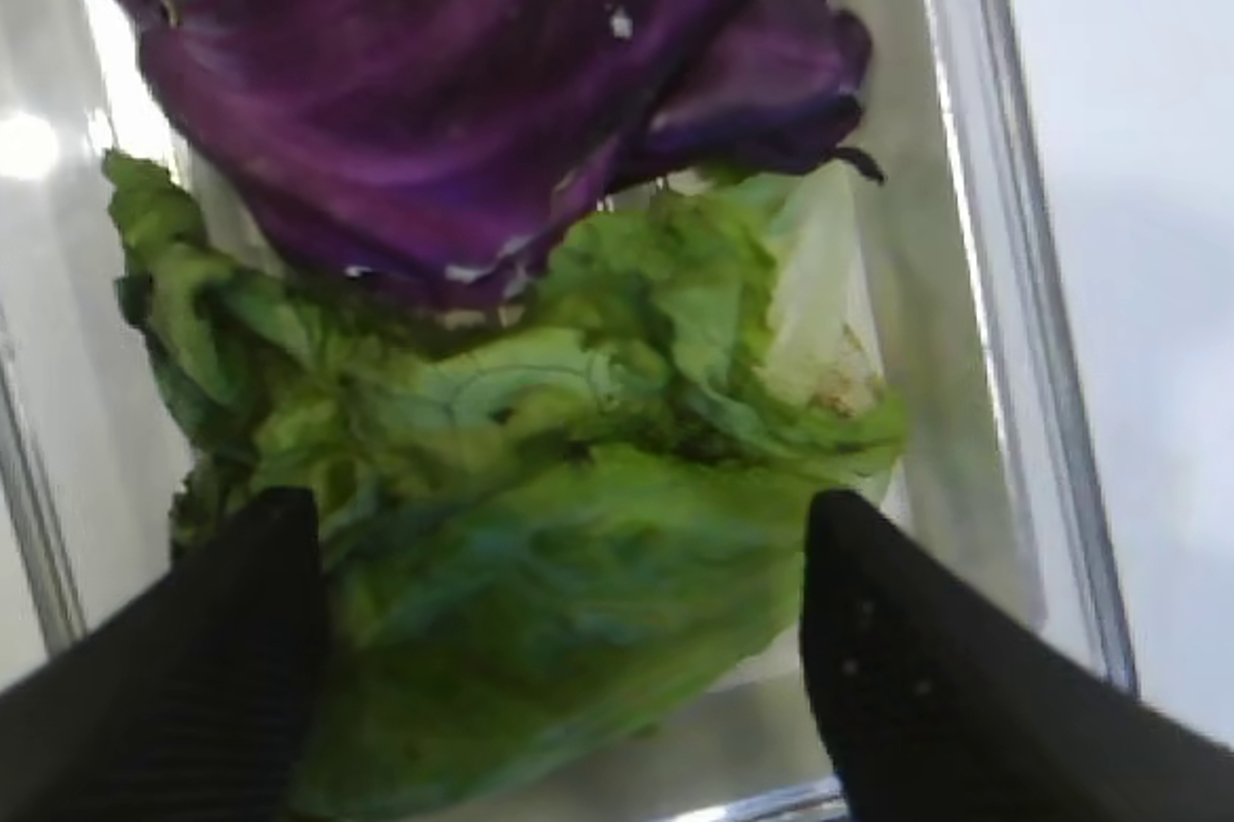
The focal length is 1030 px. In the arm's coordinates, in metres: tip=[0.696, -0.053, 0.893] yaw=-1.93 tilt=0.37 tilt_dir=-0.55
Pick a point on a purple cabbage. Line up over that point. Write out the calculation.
Purple cabbage: at (435, 30)
Spot straight below the gripper: (548, 518)
Gap right in the picture: about -0.016 m
Gap up in the picture: about 0.066 m
Picture right, in the arm's axes = (cos(yaw), sin(yaw)) = (cos(-1.93), sin(-1.93)) = (-0.352, -0.936)
Picture up, in the arm's axes = (-sin(yaw), cos(yaw)) = (0.936, -0.352)
Move = gap right * picture right + gap up * picture up = -0.016 * (-0.352, -0.936) + 0.066 * (0.936, -0.352) = (0.067, -0.008) m
Goal = tip + move = (0.696, -0.053) + (0.067, -0.008) = (0.763, -0.061) m
Distance to move = sqrt(0.067^2 + (-0.008)^2) = 0.067 m
Already lined up (within 0.02 m)? 0.067 >= 0.02, so no
